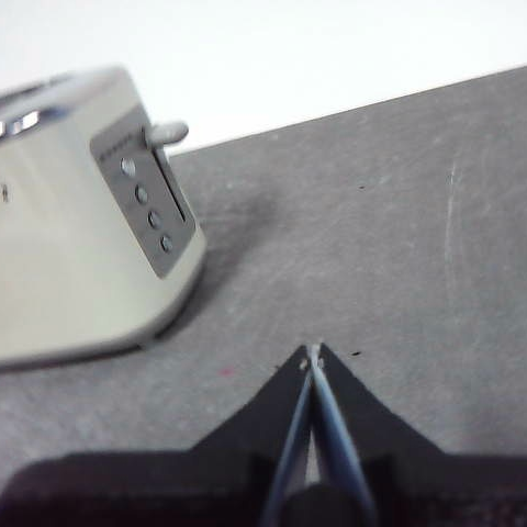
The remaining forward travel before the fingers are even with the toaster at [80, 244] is 20.0 cm.
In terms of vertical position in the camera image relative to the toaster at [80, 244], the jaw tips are further down.
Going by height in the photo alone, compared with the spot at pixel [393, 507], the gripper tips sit higher.
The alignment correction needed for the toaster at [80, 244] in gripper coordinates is 15.1 cm left and 3.4 cm down.
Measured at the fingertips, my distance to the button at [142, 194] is 27.8 cm.
